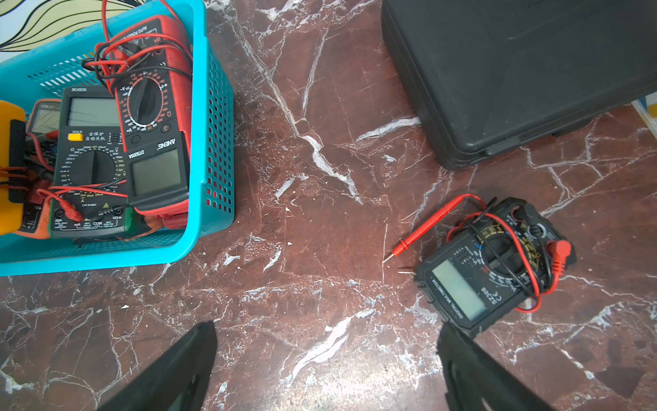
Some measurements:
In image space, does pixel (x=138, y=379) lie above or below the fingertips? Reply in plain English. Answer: Pixel (x=138, y=379) appears below the fingertips in the camera image.
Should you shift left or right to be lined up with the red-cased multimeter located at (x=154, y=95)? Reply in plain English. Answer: Confirmed: left.
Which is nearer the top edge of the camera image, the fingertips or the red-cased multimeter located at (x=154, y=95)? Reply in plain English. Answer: The red-cased multimeter located at (x=154, y=95) is nearer the top of the camera image than the fingertips.
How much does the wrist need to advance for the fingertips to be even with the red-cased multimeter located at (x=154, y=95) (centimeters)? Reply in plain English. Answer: 19.6 centimeters in the pointing direction.
